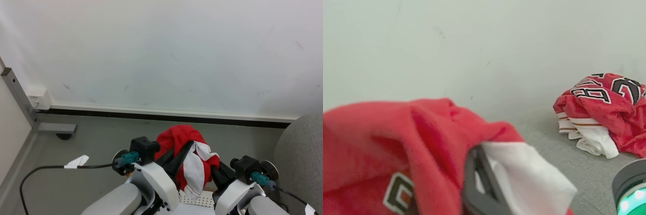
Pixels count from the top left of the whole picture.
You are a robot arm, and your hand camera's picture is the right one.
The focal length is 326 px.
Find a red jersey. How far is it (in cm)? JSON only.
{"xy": [611, 109], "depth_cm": 50.4}
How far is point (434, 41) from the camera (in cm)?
71.1
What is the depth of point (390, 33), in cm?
64.4
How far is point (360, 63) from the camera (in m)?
0.639
